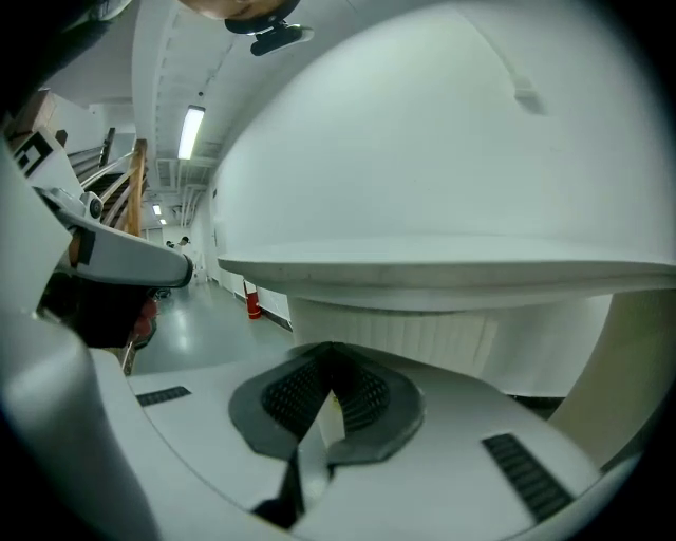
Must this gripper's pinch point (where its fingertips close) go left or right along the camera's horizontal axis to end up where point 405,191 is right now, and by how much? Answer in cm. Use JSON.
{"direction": "right", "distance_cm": 26.8}

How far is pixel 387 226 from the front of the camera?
25.09 inches

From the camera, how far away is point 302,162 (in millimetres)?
875

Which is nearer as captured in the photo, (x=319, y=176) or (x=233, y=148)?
(x=319, y=176)

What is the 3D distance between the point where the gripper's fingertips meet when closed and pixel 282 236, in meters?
1.127

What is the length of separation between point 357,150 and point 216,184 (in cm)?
282.5

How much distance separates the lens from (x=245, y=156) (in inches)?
53.57

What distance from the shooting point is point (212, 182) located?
7.564 ft

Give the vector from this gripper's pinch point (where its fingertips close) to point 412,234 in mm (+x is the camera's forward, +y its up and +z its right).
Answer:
(471, 184, 294)

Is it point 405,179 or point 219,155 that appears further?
point 219,155

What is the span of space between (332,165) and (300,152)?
312 mm

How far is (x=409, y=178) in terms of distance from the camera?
54.2 centimetres

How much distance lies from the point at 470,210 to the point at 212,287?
12.757 ft

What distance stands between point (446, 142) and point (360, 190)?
402 mm

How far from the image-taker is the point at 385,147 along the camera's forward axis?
56.8cm

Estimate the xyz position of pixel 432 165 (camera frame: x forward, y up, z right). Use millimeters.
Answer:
(478, 377, 347)

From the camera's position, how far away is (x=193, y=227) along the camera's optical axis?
12.385 feet

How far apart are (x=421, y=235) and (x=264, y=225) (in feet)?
3.923

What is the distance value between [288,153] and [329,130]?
366 mm

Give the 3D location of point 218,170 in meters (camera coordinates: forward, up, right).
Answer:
(2.063, 1.636, -2.012)

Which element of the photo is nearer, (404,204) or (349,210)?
(404,204)

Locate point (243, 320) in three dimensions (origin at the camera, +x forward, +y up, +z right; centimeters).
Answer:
(152.0, -56.3, -101.1)

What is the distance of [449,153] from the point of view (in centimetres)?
43.0

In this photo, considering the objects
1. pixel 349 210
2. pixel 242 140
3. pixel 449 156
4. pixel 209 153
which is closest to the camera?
pixel 449 156

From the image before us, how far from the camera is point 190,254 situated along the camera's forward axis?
3.875 metres

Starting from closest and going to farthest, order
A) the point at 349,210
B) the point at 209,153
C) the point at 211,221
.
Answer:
the point at 349,210, the point at 209,153, the point at 211,221

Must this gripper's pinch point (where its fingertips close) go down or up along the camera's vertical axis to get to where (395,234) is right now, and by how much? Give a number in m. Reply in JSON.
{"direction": "up", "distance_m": 0.191}
